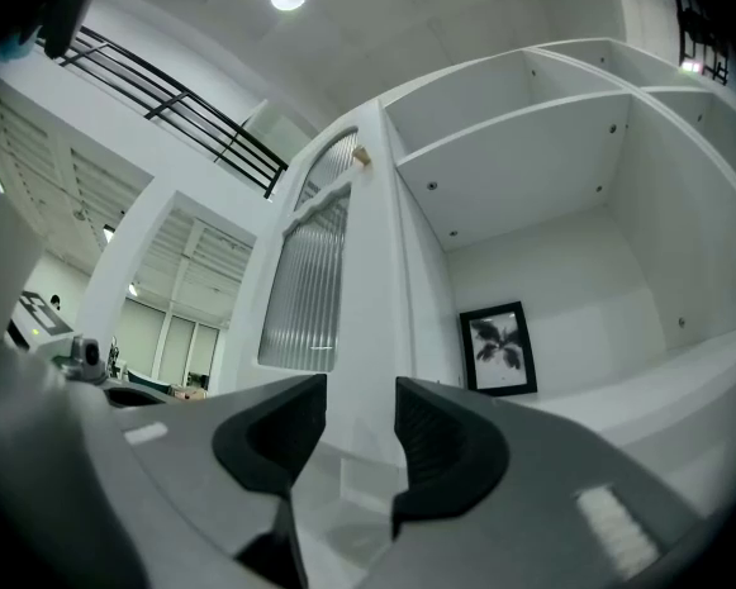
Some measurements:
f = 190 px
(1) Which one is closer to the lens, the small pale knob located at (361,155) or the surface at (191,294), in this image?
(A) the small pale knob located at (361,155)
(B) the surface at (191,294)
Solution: A
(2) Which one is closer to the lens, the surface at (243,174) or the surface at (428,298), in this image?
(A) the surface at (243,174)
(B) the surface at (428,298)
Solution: B
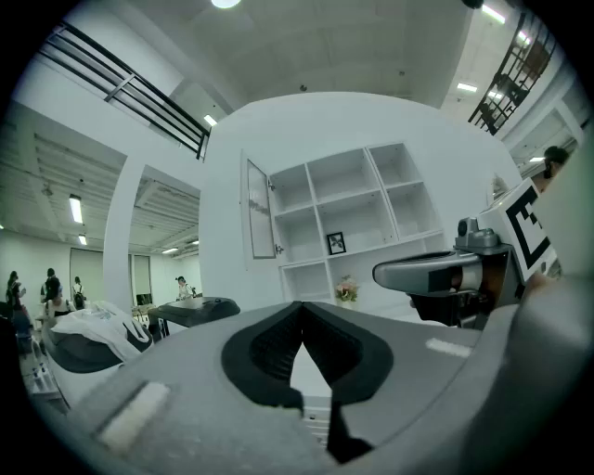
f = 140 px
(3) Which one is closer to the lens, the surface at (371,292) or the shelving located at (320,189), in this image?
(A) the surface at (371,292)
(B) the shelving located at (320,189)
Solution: A
